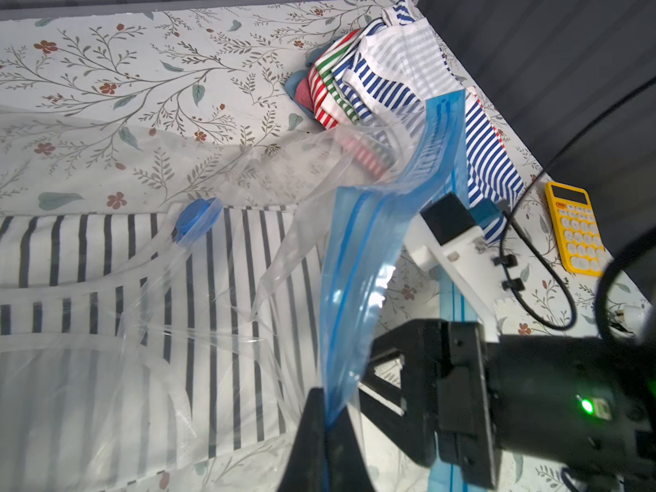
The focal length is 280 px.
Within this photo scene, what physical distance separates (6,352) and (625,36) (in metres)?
0.761

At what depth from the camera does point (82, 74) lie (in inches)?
11.57

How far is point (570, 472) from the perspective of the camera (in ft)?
0.419

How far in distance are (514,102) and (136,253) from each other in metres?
0.641

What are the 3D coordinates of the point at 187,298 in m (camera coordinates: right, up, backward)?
(-0.126, -0.044, -0.246)

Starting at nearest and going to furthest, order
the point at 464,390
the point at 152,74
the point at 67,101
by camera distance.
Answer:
the point at 464,390 → the point at 67,101 → the point at 152,74

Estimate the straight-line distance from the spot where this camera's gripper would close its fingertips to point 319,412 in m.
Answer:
0.015

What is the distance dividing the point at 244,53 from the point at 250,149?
14.9 cm

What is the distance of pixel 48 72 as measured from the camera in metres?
0.283

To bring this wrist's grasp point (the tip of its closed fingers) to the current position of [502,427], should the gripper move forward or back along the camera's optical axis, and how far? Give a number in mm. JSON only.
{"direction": "forward", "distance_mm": 41}

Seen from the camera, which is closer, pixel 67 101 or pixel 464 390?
pixel 464 390

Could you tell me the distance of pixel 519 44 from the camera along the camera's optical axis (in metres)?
0.483

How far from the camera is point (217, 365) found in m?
0.236

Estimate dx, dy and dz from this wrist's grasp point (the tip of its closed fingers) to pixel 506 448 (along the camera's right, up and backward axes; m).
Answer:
(0.090, -0.045, -0.044)

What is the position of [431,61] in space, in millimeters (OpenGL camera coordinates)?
(133, 225, -361)

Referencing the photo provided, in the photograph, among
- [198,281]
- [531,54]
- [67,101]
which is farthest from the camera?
[531,54]

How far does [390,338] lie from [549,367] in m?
0.075

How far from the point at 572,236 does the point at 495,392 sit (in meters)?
0.413

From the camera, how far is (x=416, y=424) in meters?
0.145

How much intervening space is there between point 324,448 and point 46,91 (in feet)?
1.326

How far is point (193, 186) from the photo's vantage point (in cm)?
28.7

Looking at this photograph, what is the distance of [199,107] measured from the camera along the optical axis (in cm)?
32.3

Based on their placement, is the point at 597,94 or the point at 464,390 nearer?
the point at 464,390

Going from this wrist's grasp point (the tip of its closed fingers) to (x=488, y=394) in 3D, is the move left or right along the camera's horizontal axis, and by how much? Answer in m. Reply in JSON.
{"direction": "right", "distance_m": 0.080}

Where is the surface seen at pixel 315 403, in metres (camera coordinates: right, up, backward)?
(-0.004, -0.045, -0.084)

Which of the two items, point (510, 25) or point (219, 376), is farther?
point (510, 25)

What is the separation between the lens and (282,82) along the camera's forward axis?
37.7 centimetres
